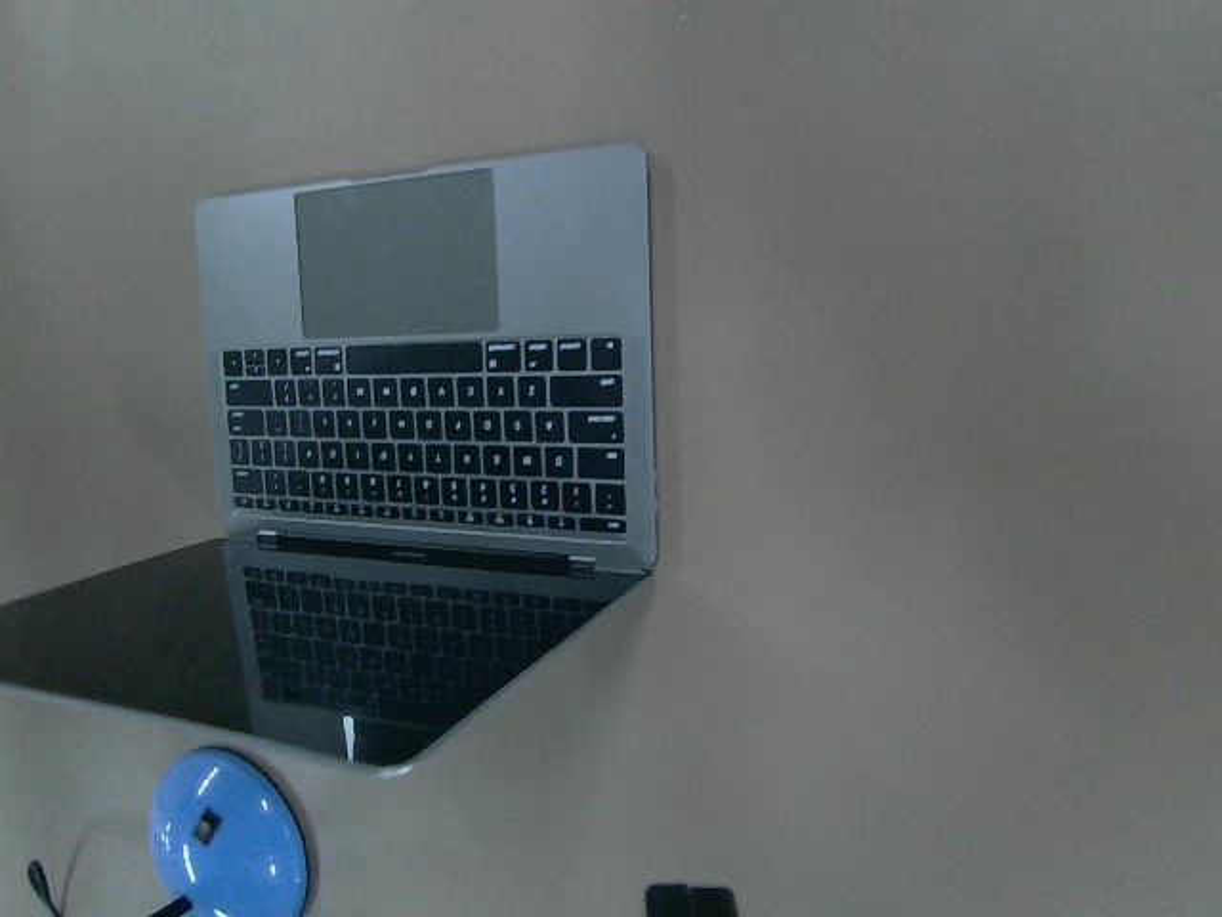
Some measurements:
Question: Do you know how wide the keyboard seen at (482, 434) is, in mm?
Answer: 100 mm

